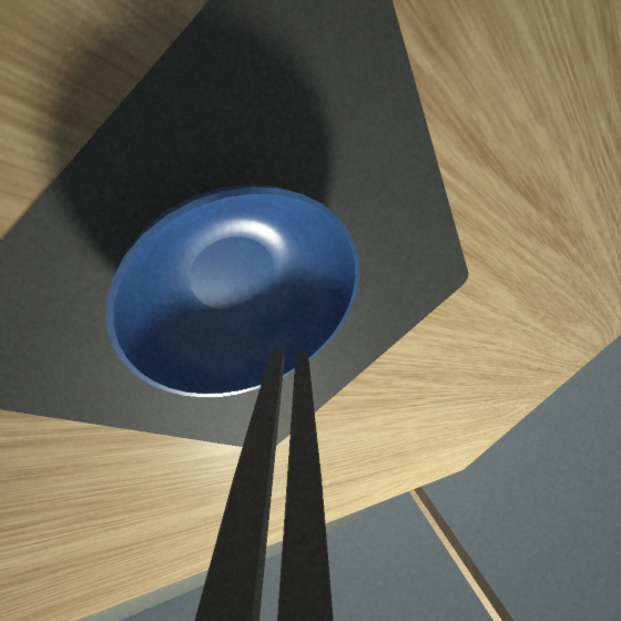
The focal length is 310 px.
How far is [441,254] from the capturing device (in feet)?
1.020

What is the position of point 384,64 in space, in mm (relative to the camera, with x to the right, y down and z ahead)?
(42, -141, 176)

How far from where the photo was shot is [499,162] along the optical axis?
26.8cm

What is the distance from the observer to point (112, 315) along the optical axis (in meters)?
0.145

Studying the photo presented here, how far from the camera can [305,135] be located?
0.180 meters

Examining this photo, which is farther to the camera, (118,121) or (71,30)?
(118,121)

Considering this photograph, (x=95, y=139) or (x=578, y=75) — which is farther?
(x=578, y=75)

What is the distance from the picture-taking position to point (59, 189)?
0.475 ft

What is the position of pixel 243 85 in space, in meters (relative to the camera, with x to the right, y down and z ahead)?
(-0.033, -0.112, 0.152)

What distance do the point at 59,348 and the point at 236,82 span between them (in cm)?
18.7

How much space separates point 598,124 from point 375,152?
26.2 cm

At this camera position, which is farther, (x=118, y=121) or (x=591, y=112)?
(x=591, y=112)

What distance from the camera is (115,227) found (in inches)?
6.51

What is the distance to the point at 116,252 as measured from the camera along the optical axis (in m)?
0.173

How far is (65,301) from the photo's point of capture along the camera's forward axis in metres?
0.177

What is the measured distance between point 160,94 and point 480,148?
0.772ft

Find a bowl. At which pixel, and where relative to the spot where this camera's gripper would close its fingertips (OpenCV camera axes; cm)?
[231, 288], offset (-4.6, -3.8, 6.6)

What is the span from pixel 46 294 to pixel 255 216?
12.4cm
